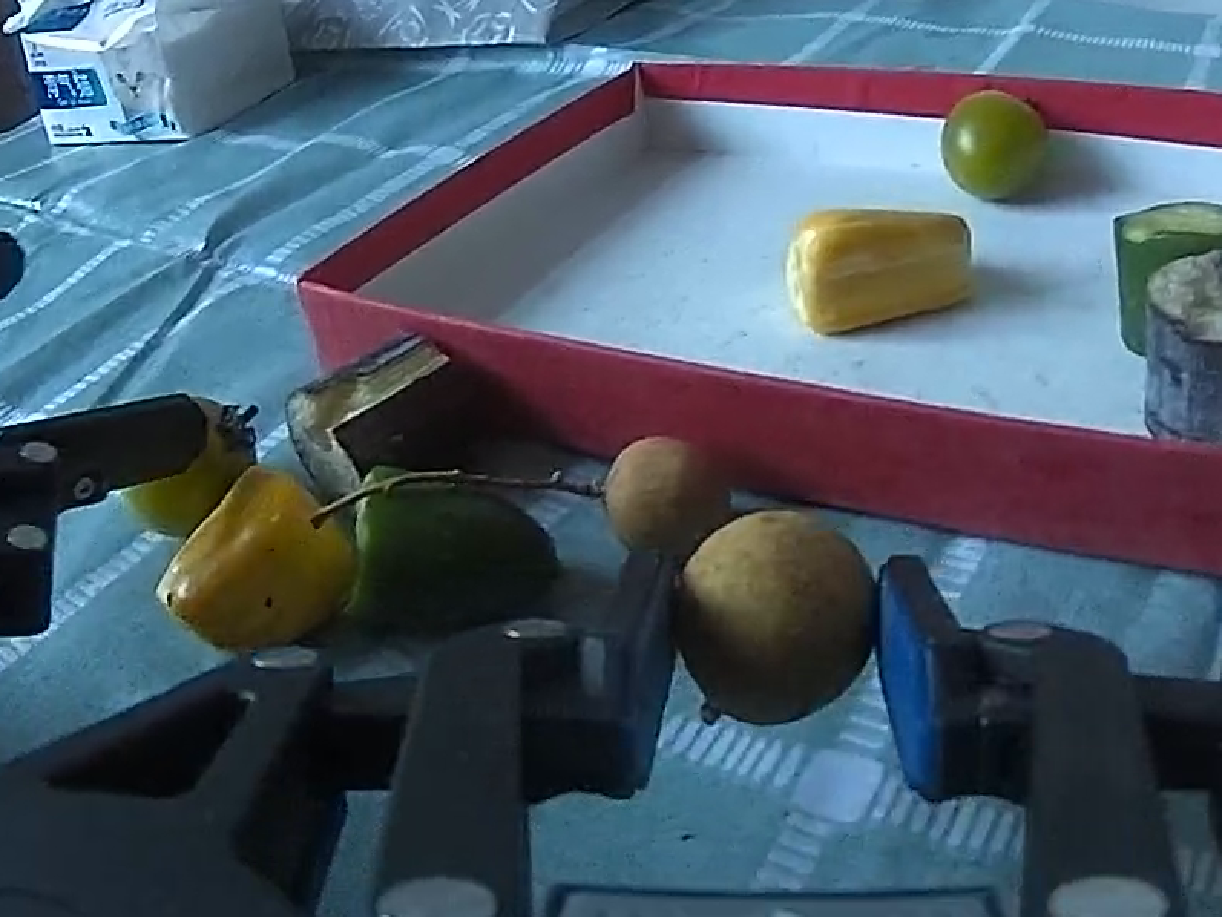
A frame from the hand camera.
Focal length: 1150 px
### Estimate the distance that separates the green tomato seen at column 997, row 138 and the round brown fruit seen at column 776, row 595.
I'd say 25.2 centimetres.

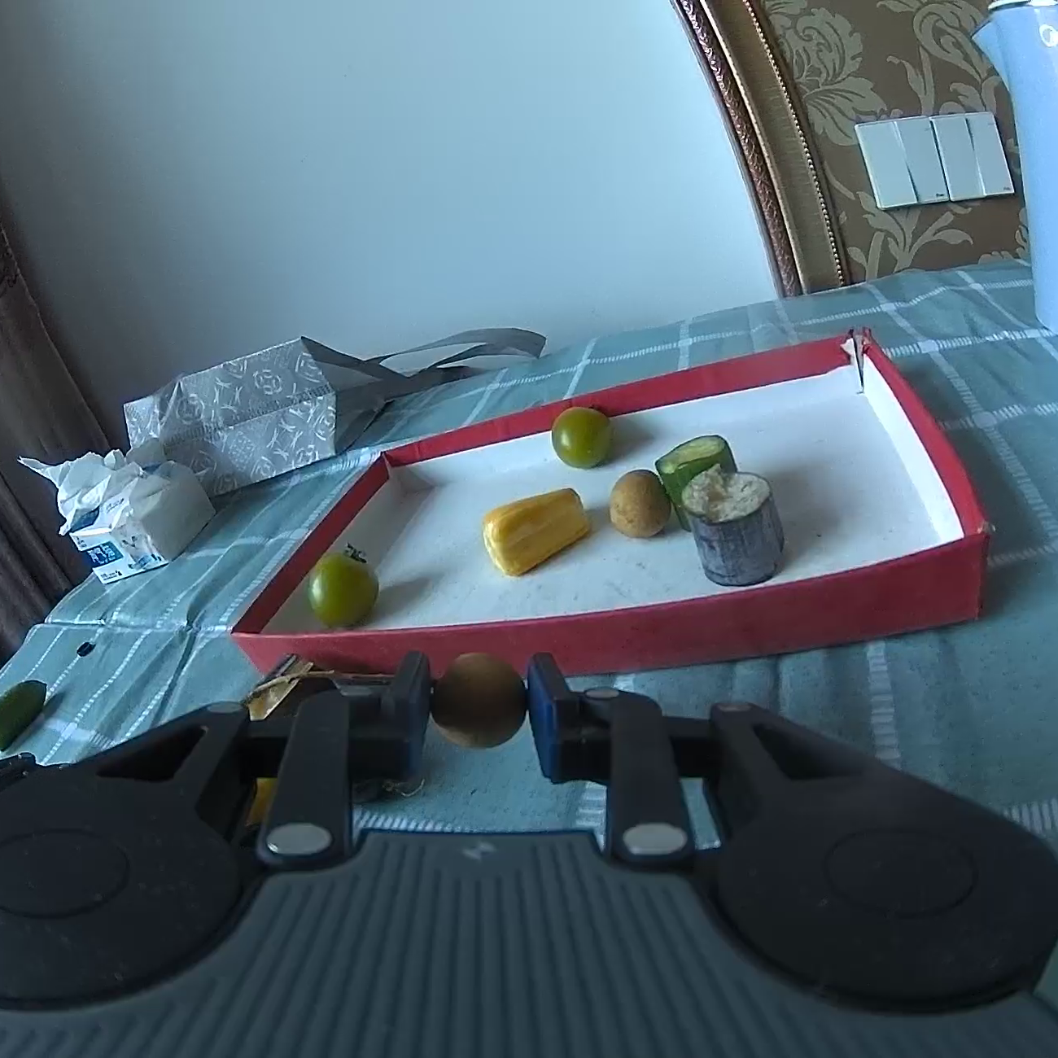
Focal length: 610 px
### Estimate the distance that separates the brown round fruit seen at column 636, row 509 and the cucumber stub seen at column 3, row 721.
I'd say 46.2 centimetres.

